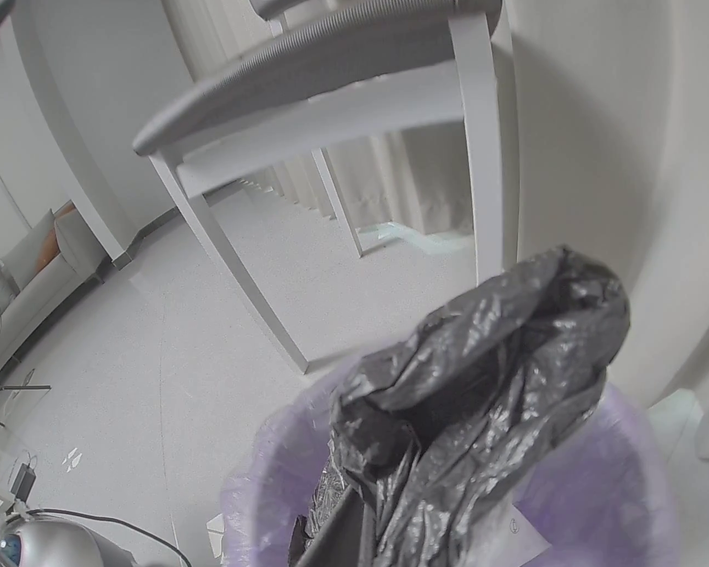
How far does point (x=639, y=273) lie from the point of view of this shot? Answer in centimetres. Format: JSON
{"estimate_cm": 24.8}

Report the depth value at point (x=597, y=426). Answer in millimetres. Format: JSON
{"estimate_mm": 108}

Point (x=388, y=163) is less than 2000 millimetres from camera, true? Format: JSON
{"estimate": true}

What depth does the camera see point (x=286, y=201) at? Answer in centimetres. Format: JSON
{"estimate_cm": 146.4}

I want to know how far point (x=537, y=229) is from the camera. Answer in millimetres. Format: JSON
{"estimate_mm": 312}

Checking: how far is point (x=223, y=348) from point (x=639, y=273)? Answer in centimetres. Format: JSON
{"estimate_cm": 81.1}

